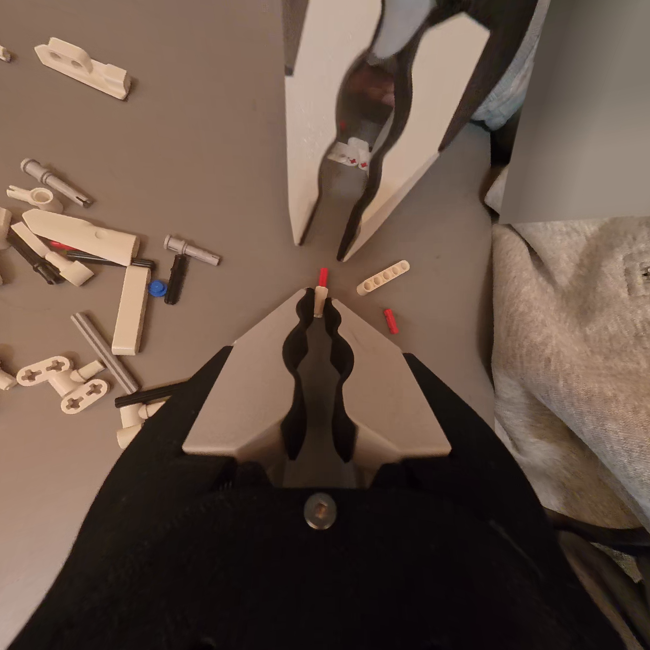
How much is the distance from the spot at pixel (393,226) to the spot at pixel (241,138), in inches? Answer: 4.3 inches.
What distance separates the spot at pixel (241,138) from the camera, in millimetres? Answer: 159 millimetres.
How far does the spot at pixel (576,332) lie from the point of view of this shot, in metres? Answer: 0.159 metres.
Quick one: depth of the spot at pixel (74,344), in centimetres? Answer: 11.1 centimetres.
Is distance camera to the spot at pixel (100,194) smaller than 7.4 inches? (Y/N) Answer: Y.
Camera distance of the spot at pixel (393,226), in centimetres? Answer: 18.7 centimetres.
